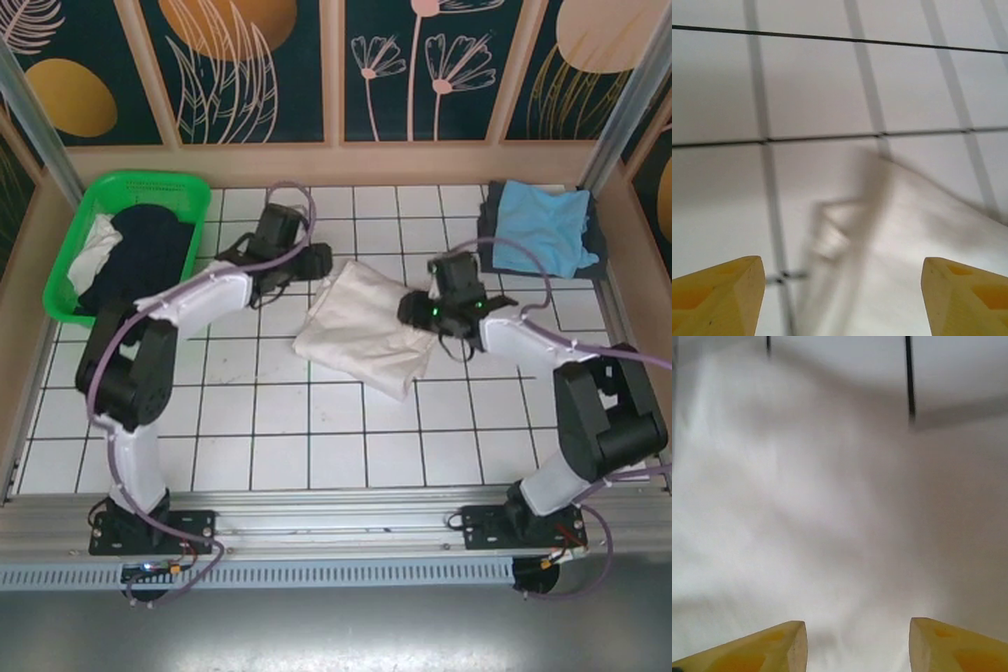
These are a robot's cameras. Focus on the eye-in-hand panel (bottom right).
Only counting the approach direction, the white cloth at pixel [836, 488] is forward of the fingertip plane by 0.107 metres.
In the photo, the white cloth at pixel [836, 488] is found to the left of the gripper.
